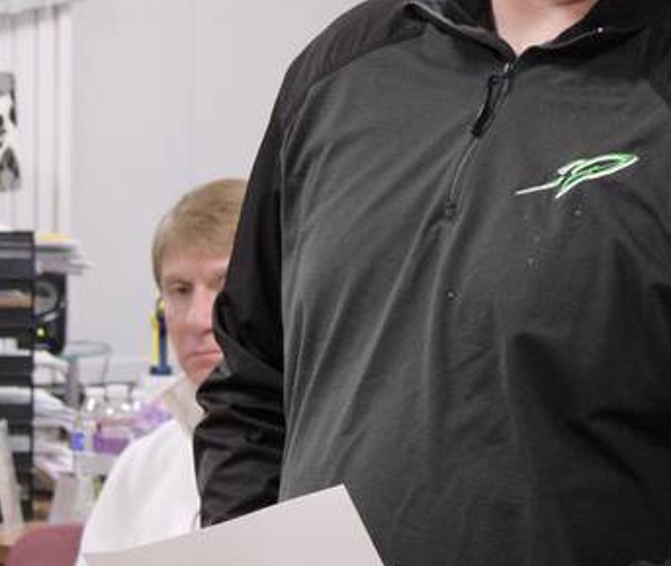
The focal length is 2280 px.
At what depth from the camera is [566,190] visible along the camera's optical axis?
4.92 feet

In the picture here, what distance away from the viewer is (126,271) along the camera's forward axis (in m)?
5.50

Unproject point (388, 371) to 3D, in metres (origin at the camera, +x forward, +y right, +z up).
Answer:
(1.58, 0.04, -0.06)

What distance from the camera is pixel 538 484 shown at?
1.50 meters

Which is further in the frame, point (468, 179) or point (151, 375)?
point (151, 375)

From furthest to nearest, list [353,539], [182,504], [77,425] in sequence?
[77,425], [182,504], [353,539]

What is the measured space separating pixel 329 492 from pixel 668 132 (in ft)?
1.05

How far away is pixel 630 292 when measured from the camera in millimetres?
1465

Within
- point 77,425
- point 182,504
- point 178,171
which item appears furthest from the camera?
point 178,171

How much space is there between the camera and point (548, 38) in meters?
1.59

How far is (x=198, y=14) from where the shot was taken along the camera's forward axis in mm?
5565

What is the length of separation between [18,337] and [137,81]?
1.42 metres

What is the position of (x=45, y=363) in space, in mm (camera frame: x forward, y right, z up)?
(4712, -598, -165)

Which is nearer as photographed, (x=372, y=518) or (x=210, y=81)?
(x=372, y=518)

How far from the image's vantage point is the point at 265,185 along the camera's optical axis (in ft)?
5.89

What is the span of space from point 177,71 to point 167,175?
255 millimetres

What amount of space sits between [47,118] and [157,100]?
0.29 m

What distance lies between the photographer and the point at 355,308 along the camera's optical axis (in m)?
1.61

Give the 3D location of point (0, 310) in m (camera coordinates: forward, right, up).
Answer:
(4.18, -0.61, -0.05)

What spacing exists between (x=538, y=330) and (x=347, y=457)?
189 mm

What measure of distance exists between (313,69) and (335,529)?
1.47 feet

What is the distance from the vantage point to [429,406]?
1538 millimetres

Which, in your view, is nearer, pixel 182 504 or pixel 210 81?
pixel 182 504
